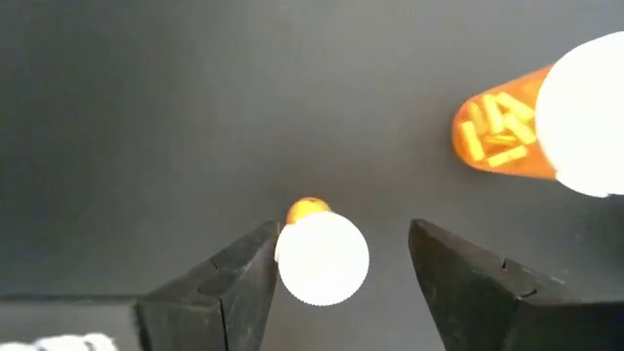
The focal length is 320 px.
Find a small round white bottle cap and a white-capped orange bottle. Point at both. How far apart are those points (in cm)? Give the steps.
Small round white bottle cap: at (322, 250), depth ≈ 9.2 cm
White-capped orange bottle: at (538, 128), depth ≈ 9.2 cm
Gap in the image plane ≈ 7.3 cm
Depth gap = 9.2 - 9.2 = 0.0 cm
Distance = sqrt(gap in the image plane^2 + depth gap^2) = sqrt(7.3^2 + 0.0^2) = 7.3 cm
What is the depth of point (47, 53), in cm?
14.4
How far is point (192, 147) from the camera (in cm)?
14.8
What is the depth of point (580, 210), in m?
0.15
